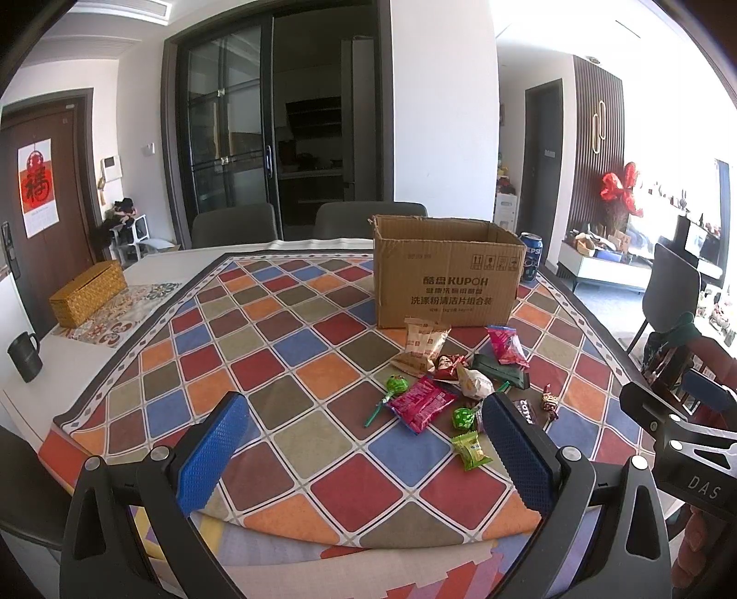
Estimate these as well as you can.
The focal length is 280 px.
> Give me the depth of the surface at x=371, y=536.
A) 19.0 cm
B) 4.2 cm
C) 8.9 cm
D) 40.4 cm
A) 19.0 cm
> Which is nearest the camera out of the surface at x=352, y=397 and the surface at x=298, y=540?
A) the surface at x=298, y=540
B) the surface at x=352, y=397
A) the surface at x=298, y=540
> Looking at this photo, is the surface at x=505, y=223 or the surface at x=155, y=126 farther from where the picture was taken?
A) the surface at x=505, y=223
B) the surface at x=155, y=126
A) the surface at x=505, y=223
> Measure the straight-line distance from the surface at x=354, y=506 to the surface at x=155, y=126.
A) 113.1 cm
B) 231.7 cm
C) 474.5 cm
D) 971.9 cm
B) 231.7 cm
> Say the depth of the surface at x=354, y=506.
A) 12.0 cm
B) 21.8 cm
B) 21.8 cm
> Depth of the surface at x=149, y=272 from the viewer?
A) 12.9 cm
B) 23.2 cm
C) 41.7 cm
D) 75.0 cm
D) 75.0 cm
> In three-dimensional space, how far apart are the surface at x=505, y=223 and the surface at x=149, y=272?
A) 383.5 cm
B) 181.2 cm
A) 383.5 cm
